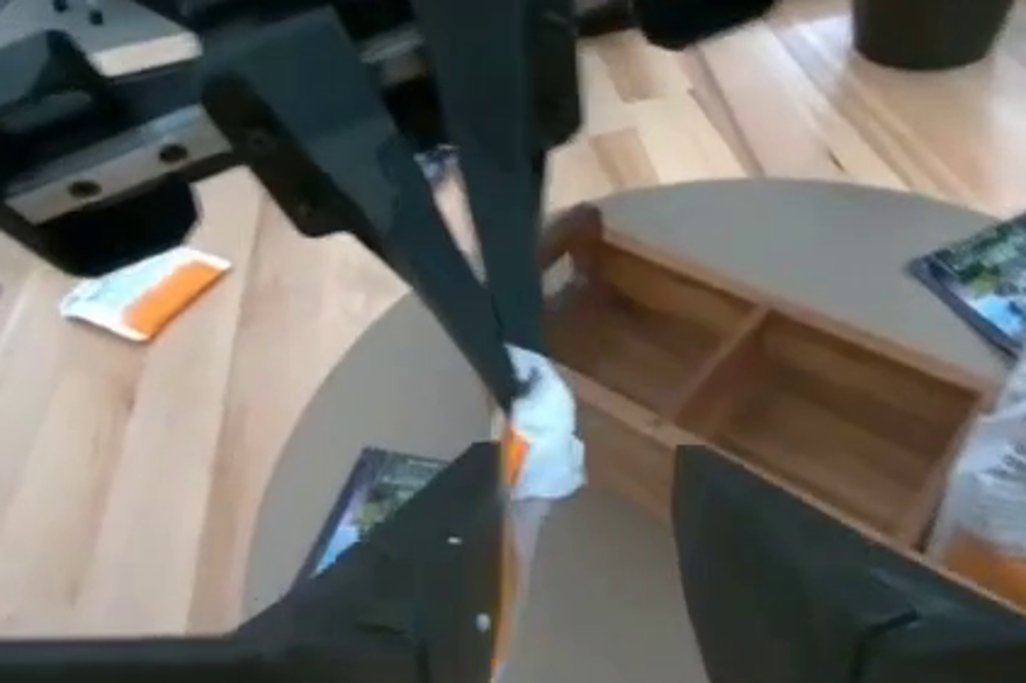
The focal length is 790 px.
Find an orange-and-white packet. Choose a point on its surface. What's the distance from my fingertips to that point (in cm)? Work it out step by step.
Where the fingertips would meet: at (599, 477), depth ≈ 10.9 cm
Orange-and-white packet: at (137, 297), depth ≈ 42.5 cm
Forward = object depth − fingertip depth = 42.5 − 10.9 = 31.6 cm
Right of the fingertips ≈ -21.9 cm
Down from the fingertips ≈ -4.3 cm
Straight-line distance = √(forward² + right² + down²) = √(31.6² + (-21.9)² + (-4.3)²) = 38.7 cm
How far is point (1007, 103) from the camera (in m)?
0.430
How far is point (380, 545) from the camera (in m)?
0.073
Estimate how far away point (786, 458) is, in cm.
28.4
